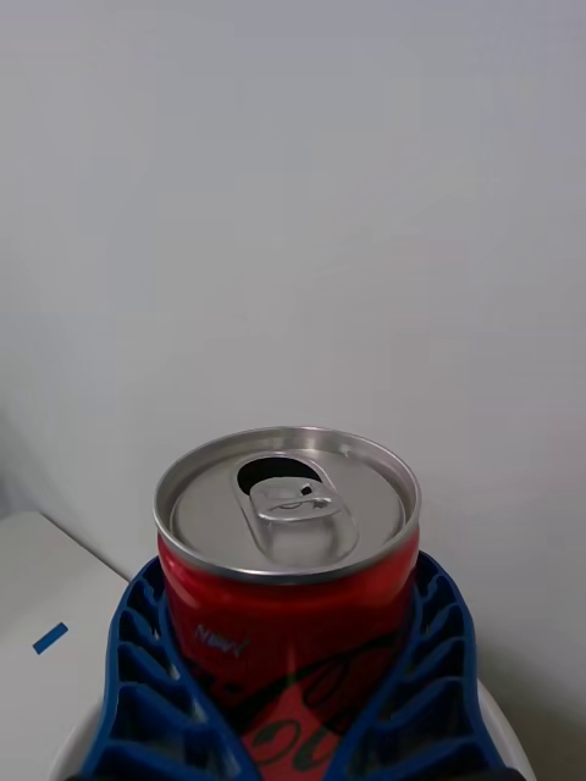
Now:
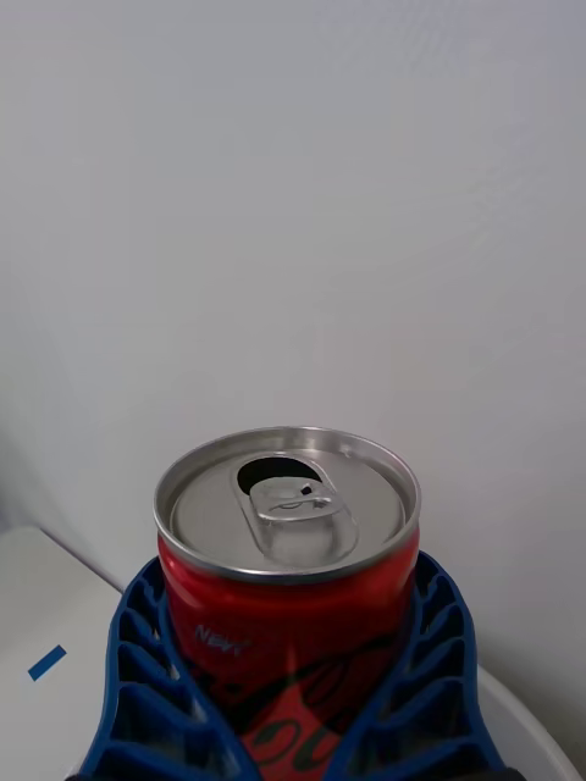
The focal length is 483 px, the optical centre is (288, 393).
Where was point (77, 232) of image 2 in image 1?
[86, 240]
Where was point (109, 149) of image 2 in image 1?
[118, 169]
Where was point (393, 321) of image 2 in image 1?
[369, 336]
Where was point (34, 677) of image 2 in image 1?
[38, 651]
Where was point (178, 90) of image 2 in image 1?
[183, 124]
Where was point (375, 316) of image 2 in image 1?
[354, 331]
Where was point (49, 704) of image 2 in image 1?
[52, 676]
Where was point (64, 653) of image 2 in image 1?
[66, 629]
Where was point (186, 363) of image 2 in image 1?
[185, 363]
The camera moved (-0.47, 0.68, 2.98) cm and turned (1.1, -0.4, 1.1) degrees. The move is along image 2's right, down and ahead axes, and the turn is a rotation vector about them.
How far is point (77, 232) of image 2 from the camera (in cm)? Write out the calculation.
In image 1: (86, 240)
Lens distortion: small
Without the rotation = (86, 240) rotated by (-1.1, 0.4, -1.1) degrees = (88, 254)
Parallax in y = 254 - 232 = 22 px
Pixels from centre = 254 - 393 = -139 px
Depth = (focal length * move down - pixels from centre * move ahead) / parallax = (483 * 0.68 - (-139) * 2.98) / 22 = (328.44 - (-414.22)) / 22 = 742.66 / 22 = 33.8 cm
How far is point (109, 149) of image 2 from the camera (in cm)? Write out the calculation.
In image 1: (118, 169)
Lens distortion: small
Without the rotation = (118, 169) rotated by (-1.1, 0.4, -1.1) degrees = (119, 184)
Parallax in y = 184 - 149 = 35 px
Pixels from centre = 184 - 393 = -209 px
Depth = (focal length * move down - pixels from centre * move ahead) / parallax = (483 * 0.68 - (-209) * 2.98) / 35 = (328.44 - (-622.82)) / 35 = 951.26 / 35 = 27.2 cm
